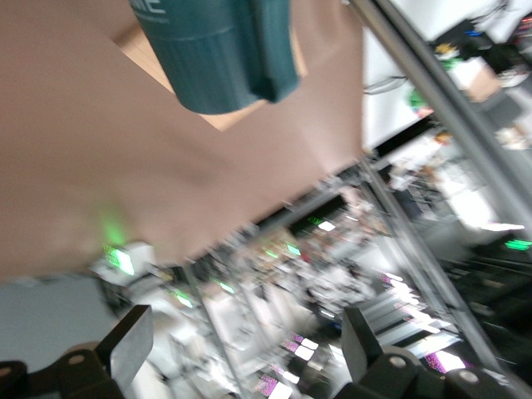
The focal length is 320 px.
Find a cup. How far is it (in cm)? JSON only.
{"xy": [217, 50], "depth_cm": 17.6}
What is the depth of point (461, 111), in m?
0.462
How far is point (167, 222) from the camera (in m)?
1.169
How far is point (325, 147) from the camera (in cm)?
128.3
